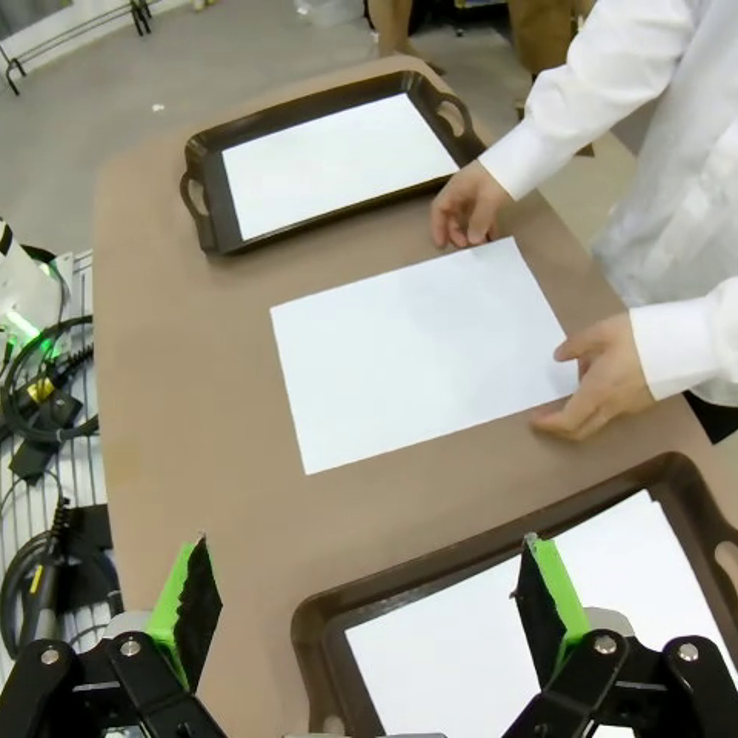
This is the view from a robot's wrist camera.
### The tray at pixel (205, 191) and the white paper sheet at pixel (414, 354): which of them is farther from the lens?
the tray

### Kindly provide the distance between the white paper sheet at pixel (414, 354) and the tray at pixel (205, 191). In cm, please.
approx. 40.6 centimetres

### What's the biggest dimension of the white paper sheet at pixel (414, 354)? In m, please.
approx. 0.293 metres

